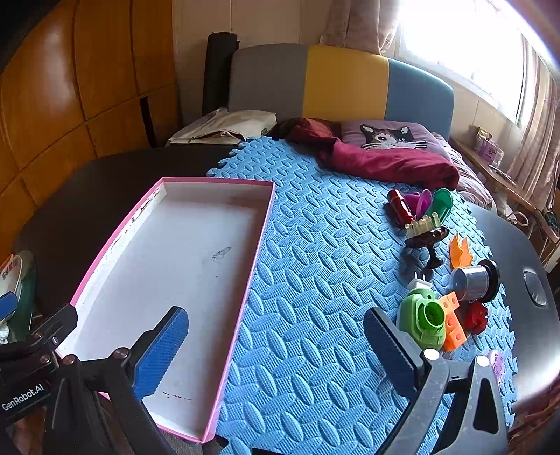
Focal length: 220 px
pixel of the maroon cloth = (385, 161)
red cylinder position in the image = (401, 208)
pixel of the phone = Not in the image
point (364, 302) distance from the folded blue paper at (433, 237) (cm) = No folded blue paper in this image
